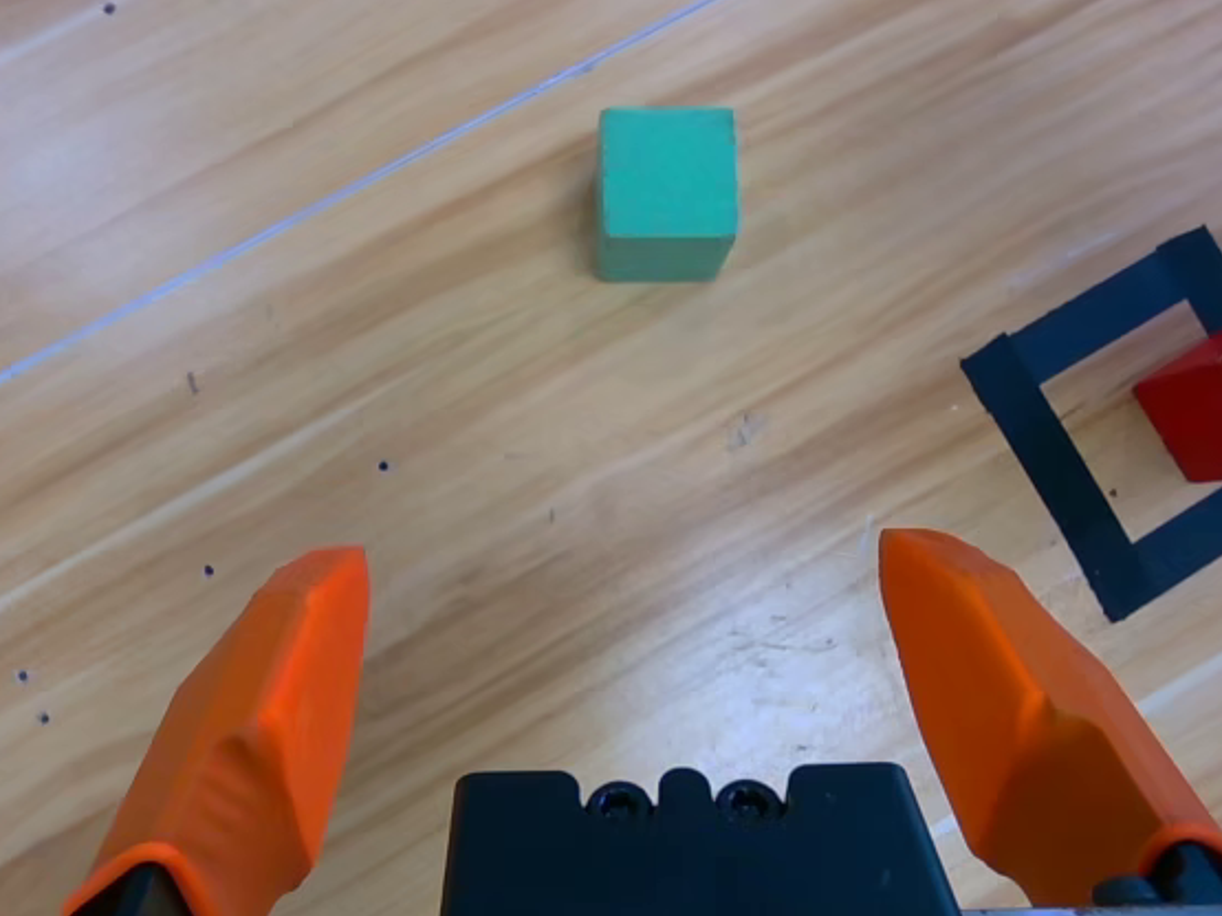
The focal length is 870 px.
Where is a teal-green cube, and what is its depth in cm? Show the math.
Location: (668, 192)
Opposite edges: (666, 106), (666, 282)
Size in the image = 282 - 106 = 176 px
Actual size: about 5.4 cm
Depth = focal length * actual size / size in the image = 870 * 5.4 / 176 = 26.7 cm
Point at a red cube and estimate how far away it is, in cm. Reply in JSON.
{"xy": [1203, 406], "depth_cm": 27.4}
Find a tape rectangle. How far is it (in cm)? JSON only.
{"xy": [1038, 441], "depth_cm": 29.6}
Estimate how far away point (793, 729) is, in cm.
28.8
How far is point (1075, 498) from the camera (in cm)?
29.5
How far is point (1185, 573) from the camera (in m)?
0.294
